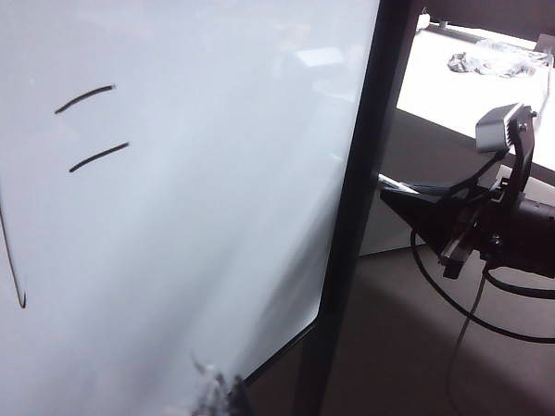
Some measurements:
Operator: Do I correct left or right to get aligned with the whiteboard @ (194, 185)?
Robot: Left
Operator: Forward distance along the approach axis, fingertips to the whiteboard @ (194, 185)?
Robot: 165 mm
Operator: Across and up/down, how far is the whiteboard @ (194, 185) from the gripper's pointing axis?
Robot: 35 mm to the left and 22 mm down
